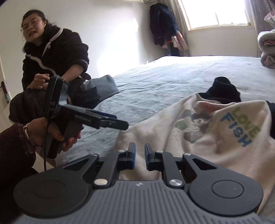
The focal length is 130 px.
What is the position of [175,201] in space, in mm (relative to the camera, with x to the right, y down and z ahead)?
(16, 37, 45)

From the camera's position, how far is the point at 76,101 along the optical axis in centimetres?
61.2

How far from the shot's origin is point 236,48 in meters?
1.576

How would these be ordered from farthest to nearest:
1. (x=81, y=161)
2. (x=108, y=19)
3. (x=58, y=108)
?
(x=108, y=19), (x=58, y=108), (x=81, y=161)

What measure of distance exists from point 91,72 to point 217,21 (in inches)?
99.59

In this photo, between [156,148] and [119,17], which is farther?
[119,17]

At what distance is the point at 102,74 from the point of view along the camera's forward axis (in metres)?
1.913

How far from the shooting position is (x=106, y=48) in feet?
6.043

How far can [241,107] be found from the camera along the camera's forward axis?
21.3 centimetres

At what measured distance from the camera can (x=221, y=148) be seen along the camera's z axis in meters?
0.190

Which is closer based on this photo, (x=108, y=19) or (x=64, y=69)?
(x=64, y=69)

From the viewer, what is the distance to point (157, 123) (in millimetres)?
305

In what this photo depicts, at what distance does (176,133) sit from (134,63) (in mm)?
2232

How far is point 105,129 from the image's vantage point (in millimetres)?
385

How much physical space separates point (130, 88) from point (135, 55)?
1782mm

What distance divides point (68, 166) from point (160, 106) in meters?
0.379

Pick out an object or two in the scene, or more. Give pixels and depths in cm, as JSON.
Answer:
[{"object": "dark fleece", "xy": [52, 56], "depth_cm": 58.4}]

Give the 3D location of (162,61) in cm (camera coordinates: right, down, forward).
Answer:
(29.2, -63.3, 144.6)
